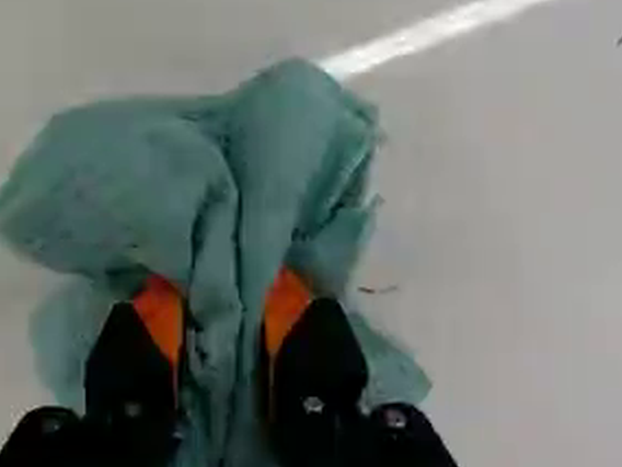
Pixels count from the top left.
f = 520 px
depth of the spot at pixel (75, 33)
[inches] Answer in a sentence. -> The distance between the camera and the spot at pixel (75, 33) comes out to 9.0 inches.
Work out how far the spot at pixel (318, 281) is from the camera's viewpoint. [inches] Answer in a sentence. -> The estimated depth of the spot at pixel (318, 281) from the camera is 5.8 inches.
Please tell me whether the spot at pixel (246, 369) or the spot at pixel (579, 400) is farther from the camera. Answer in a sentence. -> In this photo, of the spot at pixel (246, 369) and the spot at pixel (579, 400), the more distant one is the spot at pixel (579, 400).
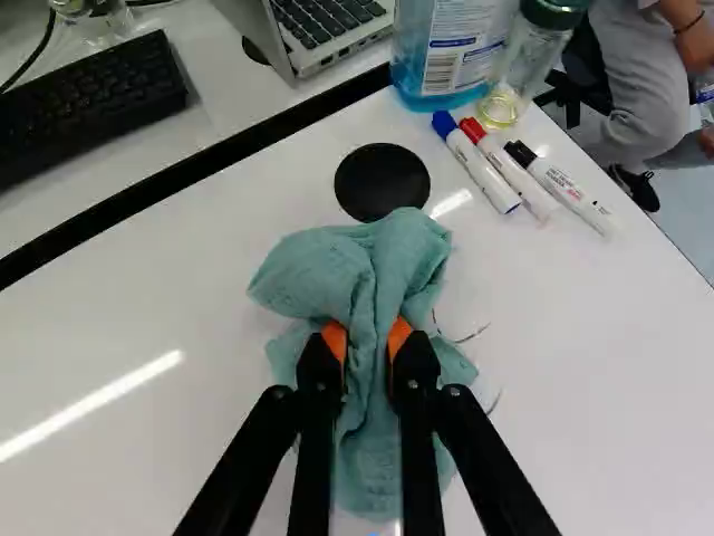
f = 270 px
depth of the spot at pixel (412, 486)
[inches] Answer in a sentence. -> The distance between the camera and the spot at pixel (412, 486) comes out to 3.4 inches.
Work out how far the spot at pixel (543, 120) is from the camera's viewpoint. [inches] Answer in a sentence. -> The estimated depth of the spot at pixel (543, 120) from the camera is 10.6 inches.
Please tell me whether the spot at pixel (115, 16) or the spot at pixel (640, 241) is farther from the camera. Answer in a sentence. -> In this photo, of the spot at pixel (115, 16) and the spot at pixel (640, 241), the more distant one is the spot at pixel (115, 16).
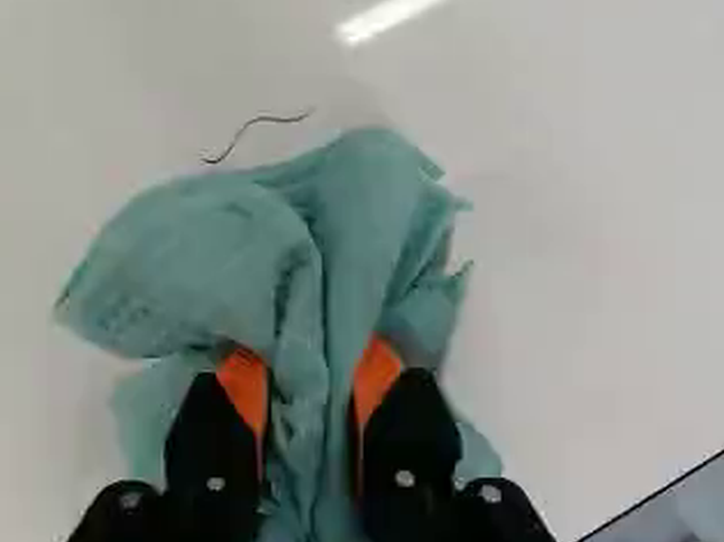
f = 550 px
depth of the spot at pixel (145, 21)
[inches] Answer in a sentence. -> The distance between the camera and the spot at pixel (145, 21) comes out to 11.4 inches.
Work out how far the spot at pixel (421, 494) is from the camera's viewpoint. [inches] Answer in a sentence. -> The estimated depth of the spot at pixel (421, 494) from the camera is 4.5 inches.
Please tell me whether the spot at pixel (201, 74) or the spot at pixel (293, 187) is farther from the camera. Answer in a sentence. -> In this photo, of the spot at pixel (201, 74) and the spot at pixel (293, 187), the more distant one is the spot at pixel (201, 74).
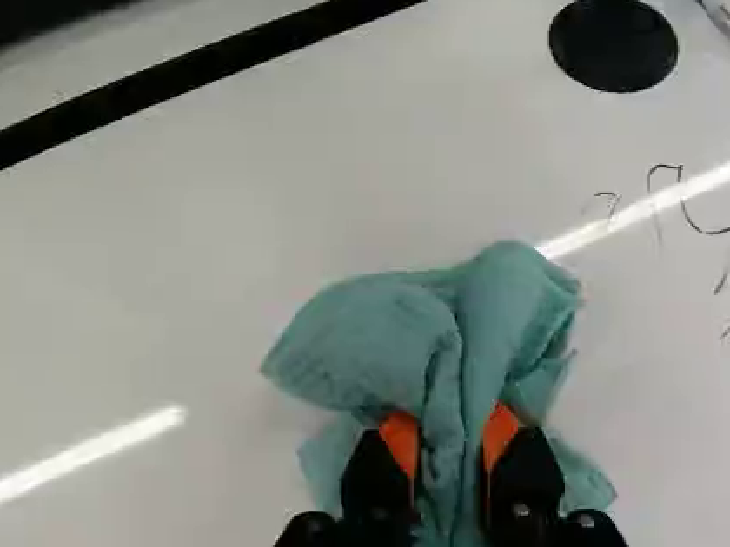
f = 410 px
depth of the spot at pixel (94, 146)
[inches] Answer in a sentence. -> The distance between the camera and the spot at pixel (94, 146) comes out to 13.0 inches.
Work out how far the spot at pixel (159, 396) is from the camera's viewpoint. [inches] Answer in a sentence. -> The estimated depth of the spot at pixel (159, 396) from the camera is 9.6 inches.
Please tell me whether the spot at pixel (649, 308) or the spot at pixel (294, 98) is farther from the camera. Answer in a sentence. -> In this photo, of the spot at pixel (649, 308) and the spot at pixel (294, 98), the more distant one is the spot at pixel (294, 98).
